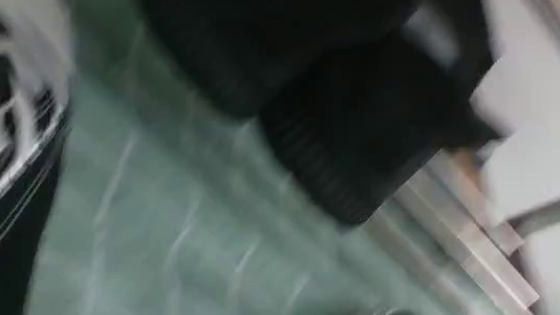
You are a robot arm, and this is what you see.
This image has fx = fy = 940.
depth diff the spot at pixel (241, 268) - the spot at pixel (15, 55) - 0.230 meters
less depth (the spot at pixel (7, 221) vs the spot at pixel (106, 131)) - the spot at pixel (7, 221)
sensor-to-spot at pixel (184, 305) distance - 0.492 meters
